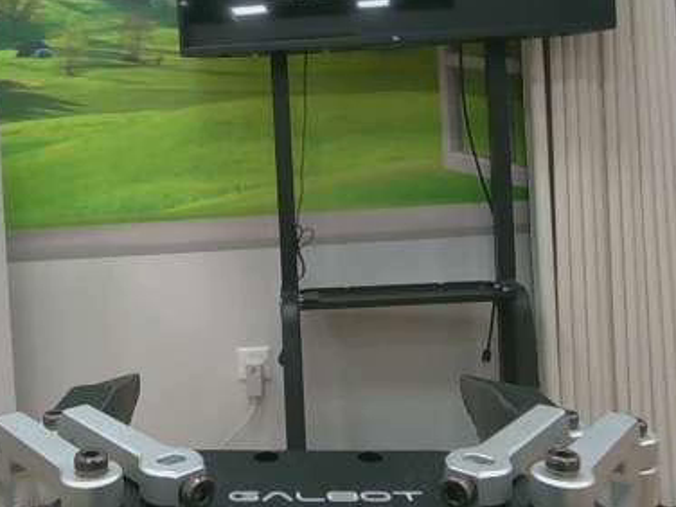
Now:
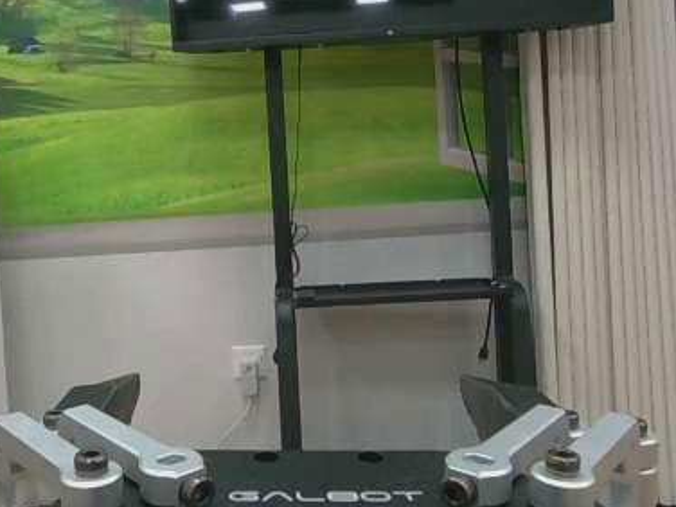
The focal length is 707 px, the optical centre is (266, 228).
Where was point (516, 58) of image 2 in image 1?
[519, 63]
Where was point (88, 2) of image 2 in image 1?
[97, 7]
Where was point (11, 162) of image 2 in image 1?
[20, 165]
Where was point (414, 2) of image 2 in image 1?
[415, 7]
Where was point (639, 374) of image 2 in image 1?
[640, 377]
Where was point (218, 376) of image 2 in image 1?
[223, 378]
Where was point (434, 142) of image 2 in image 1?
[437, 147]
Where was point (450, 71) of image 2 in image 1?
[453, 75]
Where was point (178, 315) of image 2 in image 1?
[184, 317]
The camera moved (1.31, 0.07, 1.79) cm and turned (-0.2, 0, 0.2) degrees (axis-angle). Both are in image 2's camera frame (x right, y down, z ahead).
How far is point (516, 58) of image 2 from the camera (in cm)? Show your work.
Same point in image 1: (519, 63)
Lens distortion: small
Without the rotation = (519, 63) rotated by (0.2, 0, -0.2) degrees = (519, 60)
Disparity in x = 519 - 516 = 3 px, too small to triangulate
Depth by eye ≈ 170.0 cm
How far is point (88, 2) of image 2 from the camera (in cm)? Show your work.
Same point in image 1: (97, 7)
Lens distortion: small
Without the rotation = (97, 7) rotated by (0.2, 0, -0.2) degrees = (96, 5)
Disparity in x = 96 - 88 = 8 px, too small to triangulate
Depth by eye ≈ 176.4 cm
